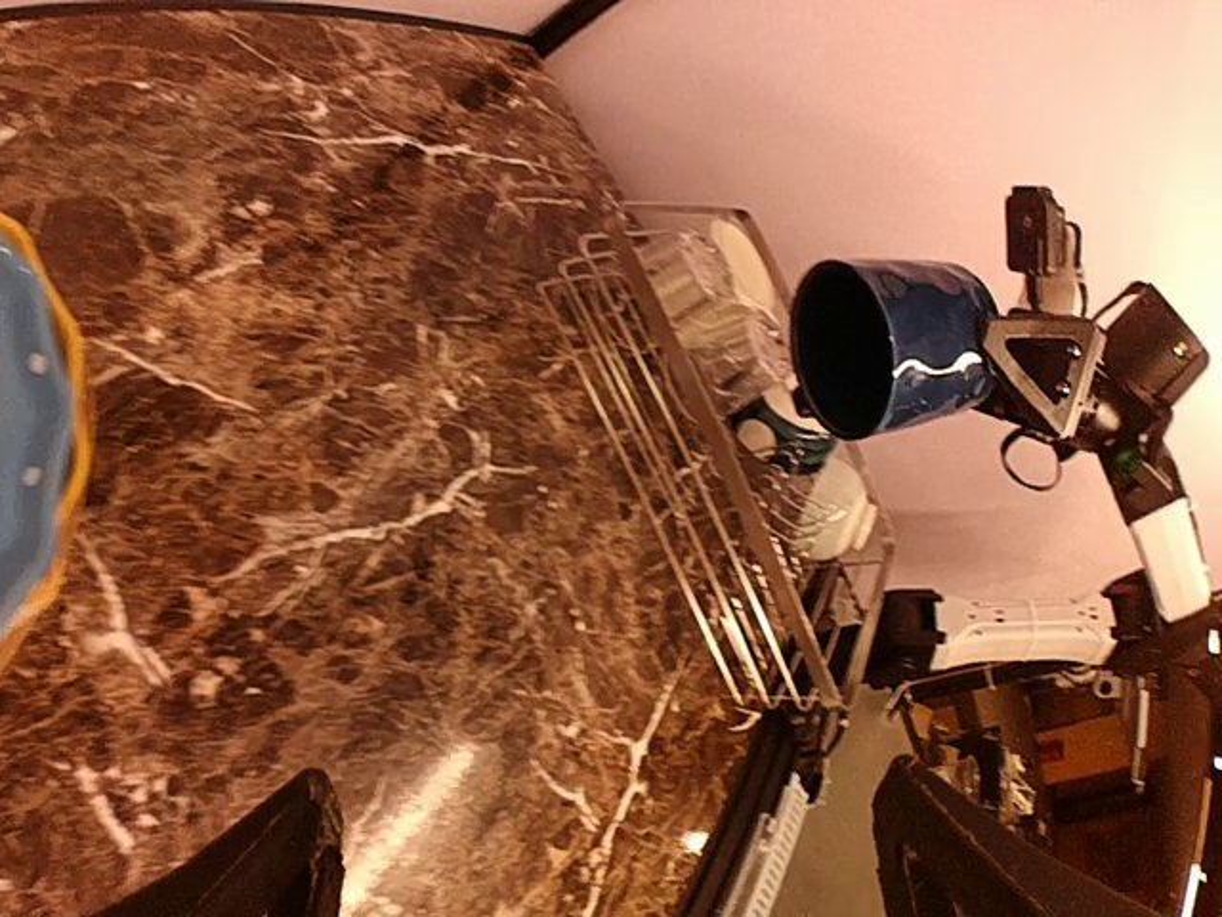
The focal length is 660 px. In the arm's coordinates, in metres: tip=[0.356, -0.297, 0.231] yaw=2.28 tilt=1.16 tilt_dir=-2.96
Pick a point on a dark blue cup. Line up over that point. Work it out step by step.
Dark blue cup: pixel (898, 381)
Going straight down, the gripper lands at: (215, 762)
Gap right in the image ≈ 0.168 m
Gap up in the image ≈ 0.158 m
Image right, in the arm's axes = (cos(yaw), sin(yaw)) = (cos(2.28), sin(2.28)) = (-0.651, 0.759)
Image up, in the arm's axes = (-sin(yaw), cos(yaw)) = (-0.759, -0.651)
Move = gap right × image right + gap up × image up = 0.168 × (-0.651, 0.759) + 0.158 × (-0.759, -0.651) = (-0.229, 0.025) m
Target = tip + move = (0.356, -0.297) + (-0.229, 0.025) = (0.127, -0.272) m
Distance to move = √((-0.229)² + 0.025²) = 0.230 m
Lined up already (within 0.02 m)? 0.230 ≥ 0.02, so no
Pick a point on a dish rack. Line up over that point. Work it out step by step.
Dish rack: pixel (787, 616)
Going straight down, the gripper lands at: (215, 762)
Gap right in the image ≈ 0.325 m
Gap up in the image ≈ 0.112 m
Image right, in the arm's axes = (cos(yaw), sin(yaw)) = (cos(2.28), sin(2.28)) = (-0.651, 0.759)
Image up, in the arm's axes = (-sin(yaw), cos(yaw)) = (-0.759, -0.651)
Move = gap right × image right + gap up × image up = 0.325 × (-0.651, 0.759) + 0.112 × (-0.759, -0.651) = (-0.297, 0.174) m
Target = tip + move = (0.356, -0.297) + (-0.297, 0.174) = (0.059, -0.123) m
Distance to move = √((-0.297)² + 0.174²) = 0.344 m
Lined up already (within 0.02 m)? 0.344 ≥ 0.02, so no
